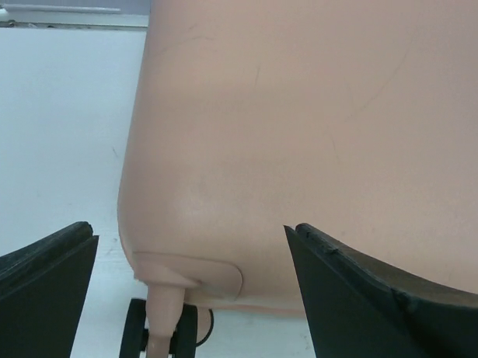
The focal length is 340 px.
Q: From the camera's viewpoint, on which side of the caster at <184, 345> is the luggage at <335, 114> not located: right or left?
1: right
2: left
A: 2
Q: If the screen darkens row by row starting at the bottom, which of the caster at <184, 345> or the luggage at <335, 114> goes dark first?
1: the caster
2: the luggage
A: 1
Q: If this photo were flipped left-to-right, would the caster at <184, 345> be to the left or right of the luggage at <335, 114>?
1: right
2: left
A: 1
